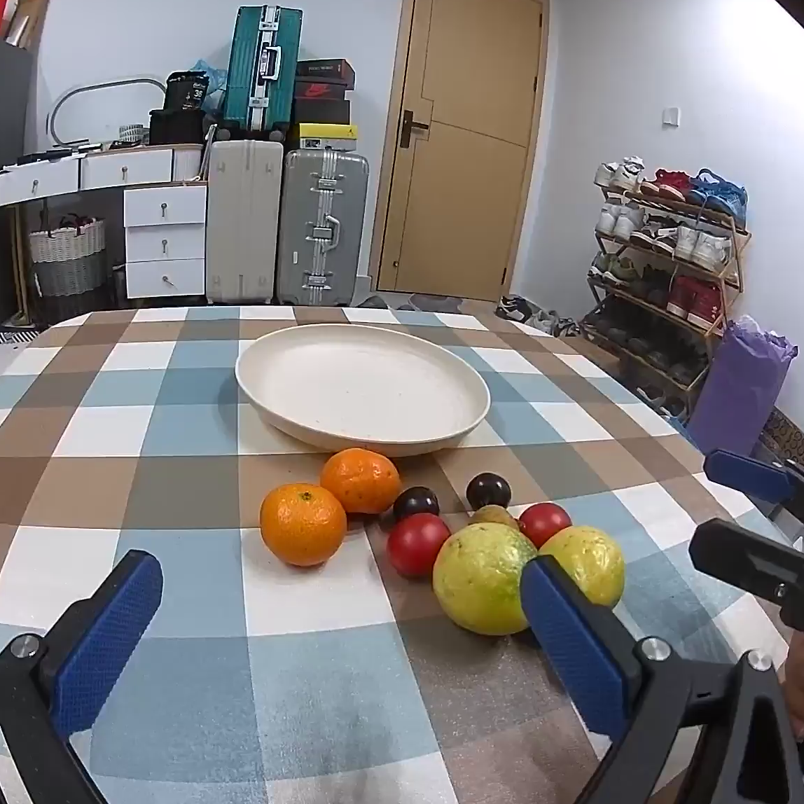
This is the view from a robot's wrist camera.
the small red fruit at pixel <416, 542> depth estimate (cm) = 22.6
camera range to the orange at pixel <303, 523> (cm) = 21.8
the orange at pixel <303, 523> real width (cm) = 4.6
